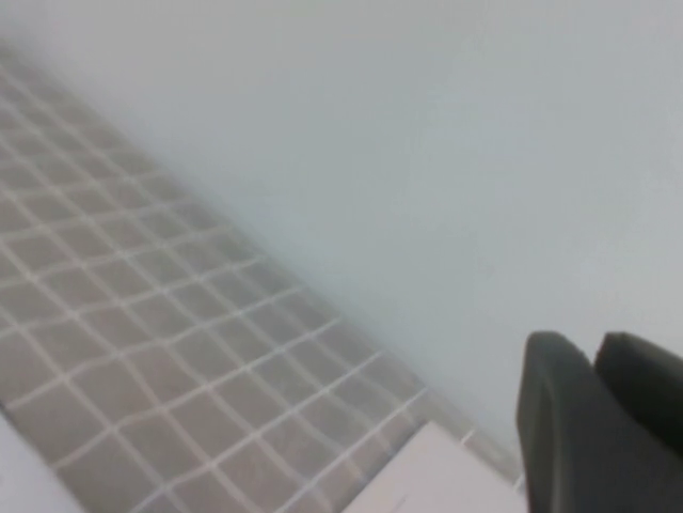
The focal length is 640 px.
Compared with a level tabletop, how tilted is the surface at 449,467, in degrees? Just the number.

3

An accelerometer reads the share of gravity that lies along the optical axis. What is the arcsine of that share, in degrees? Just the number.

28

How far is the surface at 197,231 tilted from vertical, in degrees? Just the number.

90

